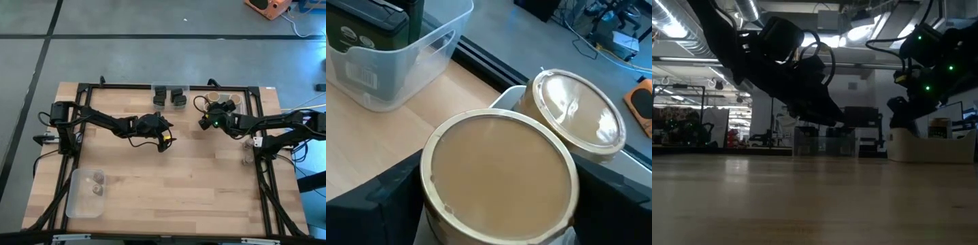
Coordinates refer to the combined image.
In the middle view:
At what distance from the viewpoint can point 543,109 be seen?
0.110 m

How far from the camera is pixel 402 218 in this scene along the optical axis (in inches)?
2.70

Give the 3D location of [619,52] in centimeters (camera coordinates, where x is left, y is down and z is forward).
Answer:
(-156.8, -83.9, 276.3)

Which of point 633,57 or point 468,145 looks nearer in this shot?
point 468,145

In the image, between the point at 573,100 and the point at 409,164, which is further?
the point at 573,100

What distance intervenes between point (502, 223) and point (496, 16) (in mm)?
2512

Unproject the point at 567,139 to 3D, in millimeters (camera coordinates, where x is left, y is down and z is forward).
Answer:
(-35, 7, 102)

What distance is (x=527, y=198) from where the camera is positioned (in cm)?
8.2

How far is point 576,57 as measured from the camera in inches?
94.96

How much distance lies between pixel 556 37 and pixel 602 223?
2724 mm

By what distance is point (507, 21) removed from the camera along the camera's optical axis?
2341 millimetres

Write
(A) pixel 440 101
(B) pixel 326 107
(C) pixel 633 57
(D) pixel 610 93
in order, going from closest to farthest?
(B) pixel 326 107, (A) pixel 440 101, (D) pixel 610 93, (C) pixel 633 57

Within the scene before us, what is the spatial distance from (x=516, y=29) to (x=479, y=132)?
2.437 m

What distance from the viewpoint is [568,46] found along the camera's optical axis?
2.492 metres

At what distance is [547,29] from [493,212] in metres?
2.812

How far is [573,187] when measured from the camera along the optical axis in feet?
0.272

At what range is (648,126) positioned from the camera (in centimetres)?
206.4
